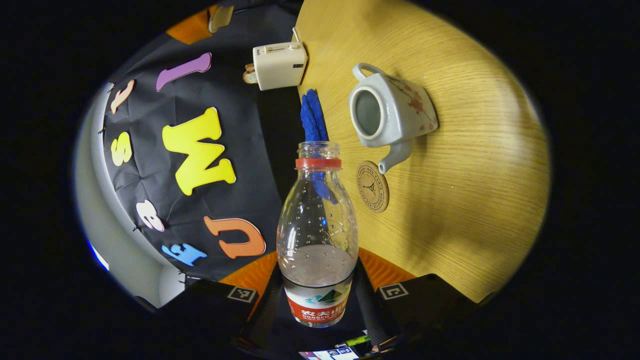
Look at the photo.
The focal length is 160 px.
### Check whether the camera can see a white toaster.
Yes.

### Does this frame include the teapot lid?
No.

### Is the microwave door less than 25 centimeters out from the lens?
I don't see the microwave door anywhere in the frame.

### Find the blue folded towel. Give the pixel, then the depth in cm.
column 312, row 118, 39 centimeters

